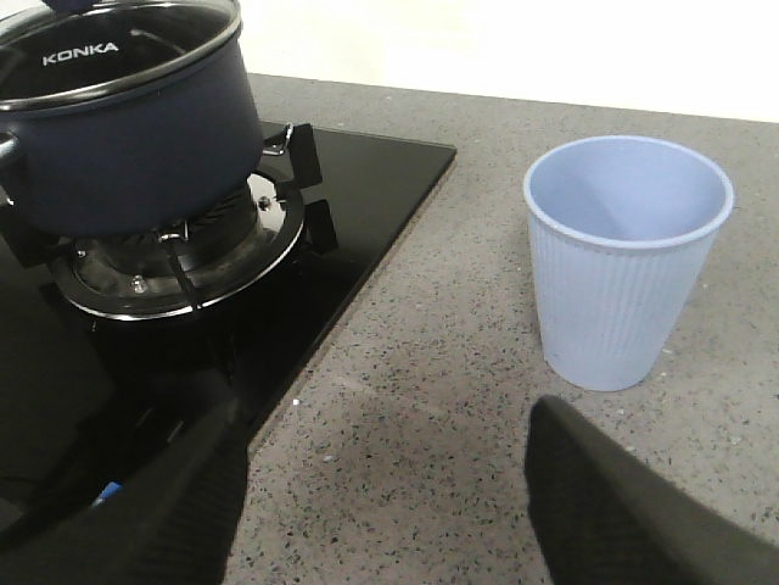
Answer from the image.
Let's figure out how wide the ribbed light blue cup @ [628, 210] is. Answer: 7.4 centimetres
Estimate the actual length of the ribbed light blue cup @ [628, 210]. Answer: 11.8 centimetres
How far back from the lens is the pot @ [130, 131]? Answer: 30.3 centimetres
